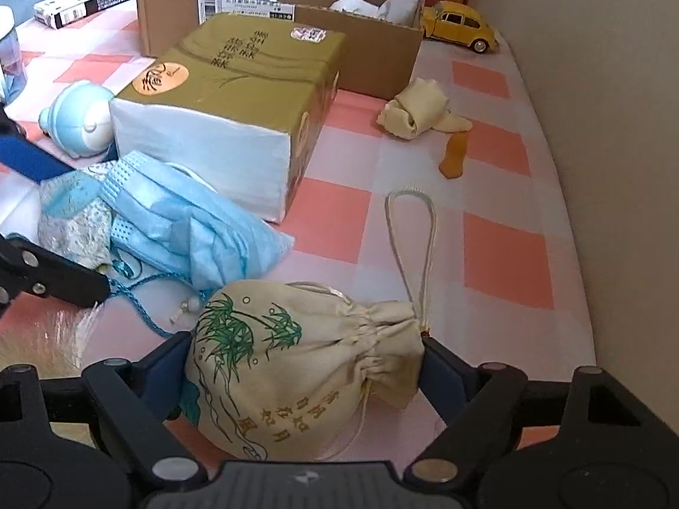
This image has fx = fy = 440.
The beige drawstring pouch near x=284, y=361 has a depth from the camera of 0.119 meters.
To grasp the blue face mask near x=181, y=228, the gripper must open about 0.042 meters.
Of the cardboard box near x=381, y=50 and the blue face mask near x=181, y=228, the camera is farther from the cardboard box.
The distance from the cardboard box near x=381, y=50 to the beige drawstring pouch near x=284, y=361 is 0.249 meters.
